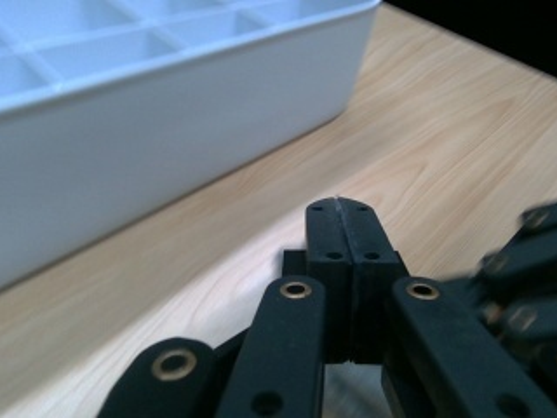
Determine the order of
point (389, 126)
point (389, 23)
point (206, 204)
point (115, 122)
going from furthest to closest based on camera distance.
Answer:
point (389, 23)
point (389, 126)
point (206, 204)
point (115, 122)

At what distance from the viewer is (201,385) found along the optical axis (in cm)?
5.5

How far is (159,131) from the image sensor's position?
15.6cm

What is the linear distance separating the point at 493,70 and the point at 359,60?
0.198 metres

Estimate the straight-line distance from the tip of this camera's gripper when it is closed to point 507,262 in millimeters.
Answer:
56

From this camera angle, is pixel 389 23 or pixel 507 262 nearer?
pixel 507 262

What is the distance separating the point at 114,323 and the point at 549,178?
0.885ft

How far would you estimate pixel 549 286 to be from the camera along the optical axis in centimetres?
11.0

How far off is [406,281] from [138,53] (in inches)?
7.93

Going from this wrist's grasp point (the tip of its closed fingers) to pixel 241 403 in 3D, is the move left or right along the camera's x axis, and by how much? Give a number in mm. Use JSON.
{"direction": "left", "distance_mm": 21}

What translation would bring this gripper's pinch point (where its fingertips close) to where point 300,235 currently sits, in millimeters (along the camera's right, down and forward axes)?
(-5, 6, 76)

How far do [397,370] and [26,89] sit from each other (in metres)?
0.188

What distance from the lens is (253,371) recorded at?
0.175 feet

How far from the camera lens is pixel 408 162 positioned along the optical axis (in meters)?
0.238

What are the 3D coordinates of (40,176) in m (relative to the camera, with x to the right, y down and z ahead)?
(-0.080, -0.011, 0.132)

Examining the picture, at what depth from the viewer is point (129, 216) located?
6.96 inches

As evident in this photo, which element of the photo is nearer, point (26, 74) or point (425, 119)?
point (26, 74)

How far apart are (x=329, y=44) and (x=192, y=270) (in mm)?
135

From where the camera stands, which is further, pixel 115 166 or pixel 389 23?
pixel 389 23

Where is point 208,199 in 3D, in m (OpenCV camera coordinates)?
(-0.036, -0.005, 0.200)

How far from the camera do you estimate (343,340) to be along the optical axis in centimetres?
8.0

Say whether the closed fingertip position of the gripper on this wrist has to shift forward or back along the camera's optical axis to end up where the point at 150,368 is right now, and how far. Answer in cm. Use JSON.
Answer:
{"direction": "back", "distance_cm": 5.5}

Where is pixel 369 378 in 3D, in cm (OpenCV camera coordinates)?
(3.5, 6.5, 14.3)

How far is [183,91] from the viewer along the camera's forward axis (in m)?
0.151

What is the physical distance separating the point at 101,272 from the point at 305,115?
5.48 inches

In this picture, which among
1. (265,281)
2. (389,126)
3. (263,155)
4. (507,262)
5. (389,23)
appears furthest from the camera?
(389,23)

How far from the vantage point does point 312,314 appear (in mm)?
63
